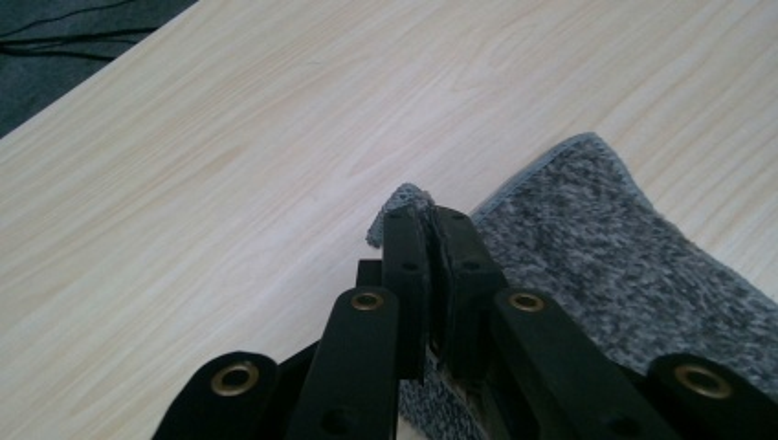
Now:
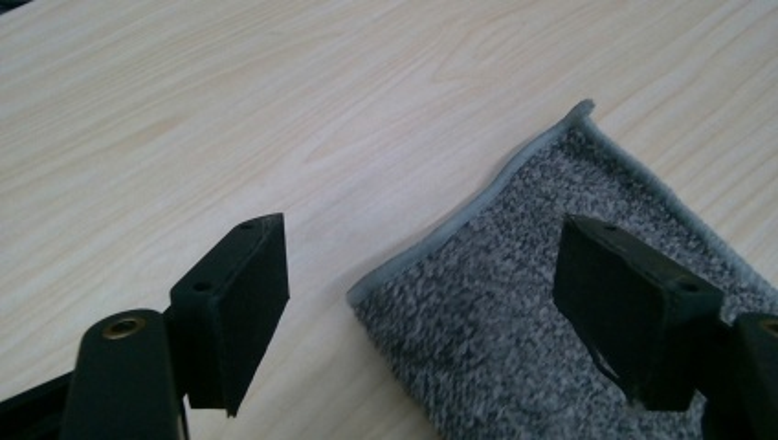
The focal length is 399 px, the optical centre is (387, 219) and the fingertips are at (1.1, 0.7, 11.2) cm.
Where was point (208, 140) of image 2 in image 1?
[267, 164]
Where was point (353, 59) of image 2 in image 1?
[382, 79]
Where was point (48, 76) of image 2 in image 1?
[135, 123]
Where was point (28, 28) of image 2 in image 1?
[114, 84]
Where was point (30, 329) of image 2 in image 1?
[150, 329]
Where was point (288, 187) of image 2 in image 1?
[337, 199]
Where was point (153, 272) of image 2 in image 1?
[236, 277]
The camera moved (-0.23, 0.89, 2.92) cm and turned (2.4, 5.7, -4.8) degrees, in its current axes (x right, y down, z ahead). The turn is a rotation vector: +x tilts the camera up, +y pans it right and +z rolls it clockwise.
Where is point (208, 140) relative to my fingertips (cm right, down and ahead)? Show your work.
In image 1: (267, 164)
Lens distortion: small
With the camera's turn undone = (267, 164) rotated by (-2.4, -5.7, 4.8) degrees = (228, 167)
Parallax in y = 167 - 140 = 27 px
Pixels from centre = 167 - 219 = -52 px
Depth = (focal length * move down - pixels from centre * move ahead) / parallax = (399 * 0.89 - (-52) * 2.92) / 27 = (355.11 - (-151.84)) / 27 = 506.95 / 27 = 18.8 cm
Right of the camera = (x - centre x) * depth / focal length = (208 - 387) * 18.8 / 399 = -8.4 cm
Down from the camera = (y - centre y) * depth / focal length = (140 - 219) * 18.8 / 399 = -3.7 cm
Offset = (right, down, depth) - fingertips = (-8.4, -3.7, 18.8) - (1.1, 0.7, 11.2) = (-9.5, -4.4, 7.6) cm
Would closing now pinch that exact spot? no
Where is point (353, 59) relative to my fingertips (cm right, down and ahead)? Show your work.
In image 1: (382, 79)
Lens distortion: small
With the camera's turn undone = (382, 79) rotated by (-2.4, -5.7, 4.8) degrees = (353, 95)
Parallax in y = 95 - 59 = 36 px
Pixels from centre = 95 - 219 = -124 px
Depth = (focal length * move down - pixels from centre * move ahead) / parallax = (399 * 0.89 - (-124) * 2.92) / 36 = (355.11 - (-362.08)) / 36 = 717.19 / 36 = 19.9 cm
Right of the camera = (x - centre x) * depth / focal length = (353 - 387) * 19.9 / 399 = -1.7 cm
Down from the camera = (y - centre y) * depth / focal length = (59 - 219) * 19.9 / 399 = -8.0 cm
Offset = (right, down, depth) - fingertips = (-1.7, -8.0, 19.9) - (1.1, 0.7, 11.2) = (-2.8, -8.7, 8.7) cm
Would closing now pinch that exact spot? no
